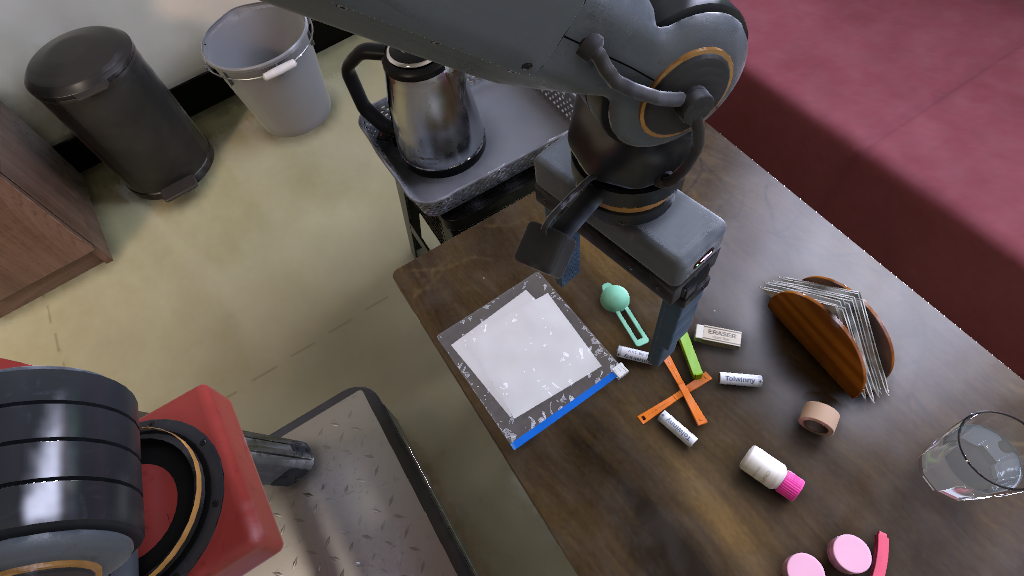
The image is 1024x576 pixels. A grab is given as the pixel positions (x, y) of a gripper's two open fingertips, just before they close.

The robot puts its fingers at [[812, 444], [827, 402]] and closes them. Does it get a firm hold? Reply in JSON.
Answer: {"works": true}

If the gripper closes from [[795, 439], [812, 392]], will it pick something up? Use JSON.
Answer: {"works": true}

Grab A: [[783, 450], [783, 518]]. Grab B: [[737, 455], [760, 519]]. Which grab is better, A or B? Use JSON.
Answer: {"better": "A", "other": "slips"}

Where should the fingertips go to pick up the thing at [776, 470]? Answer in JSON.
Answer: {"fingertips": [[756, 494], [779, 457]]}

